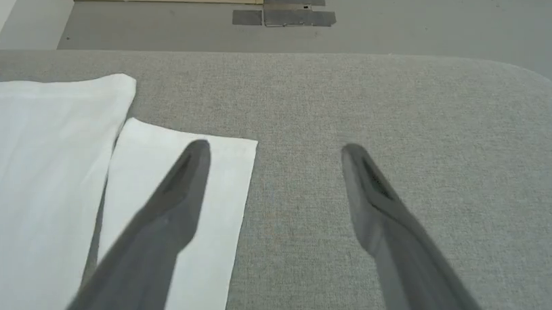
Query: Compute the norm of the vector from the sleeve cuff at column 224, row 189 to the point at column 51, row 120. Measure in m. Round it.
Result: 0.15
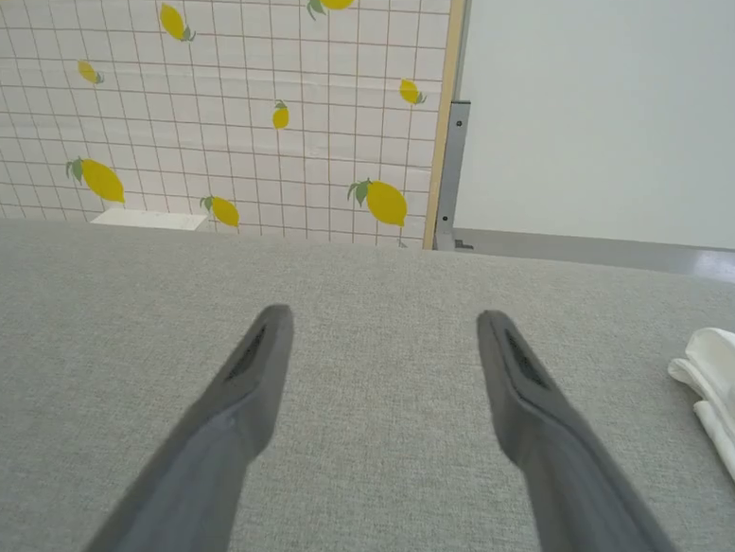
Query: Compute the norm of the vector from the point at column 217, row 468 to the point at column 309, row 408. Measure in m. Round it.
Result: 0.18
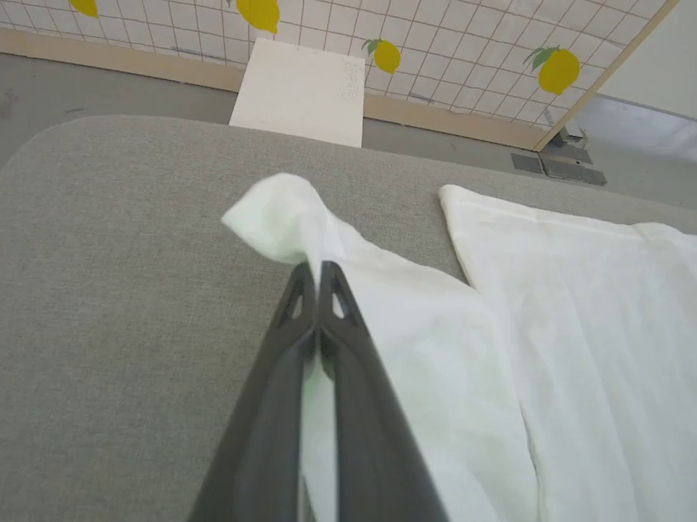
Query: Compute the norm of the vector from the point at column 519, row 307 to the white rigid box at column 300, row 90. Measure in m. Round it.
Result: 0.55
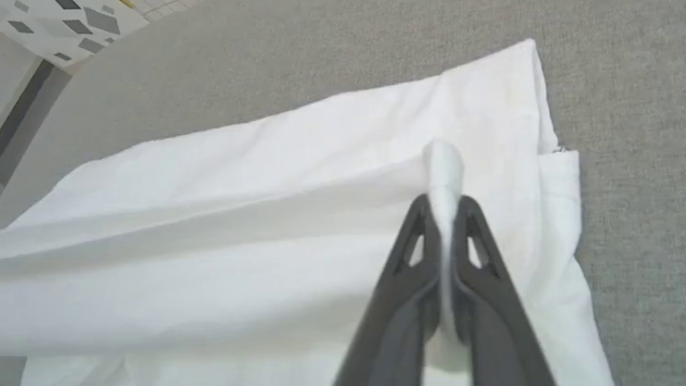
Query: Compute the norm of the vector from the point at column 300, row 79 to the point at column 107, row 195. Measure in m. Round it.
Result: 0.15
